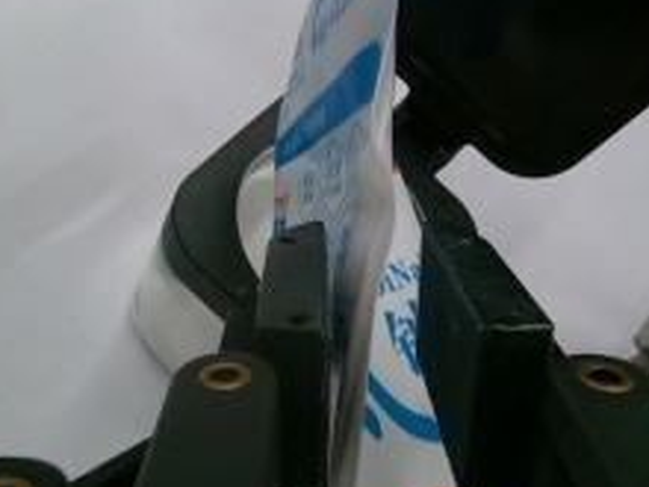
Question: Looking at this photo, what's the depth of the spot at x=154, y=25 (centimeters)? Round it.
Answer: 28 cm.

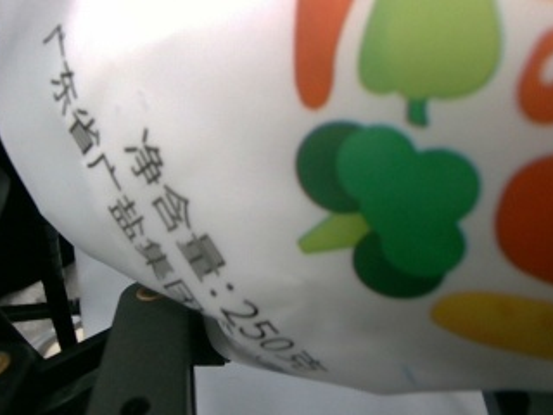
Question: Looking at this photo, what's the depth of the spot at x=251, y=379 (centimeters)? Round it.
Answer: 15 cm.

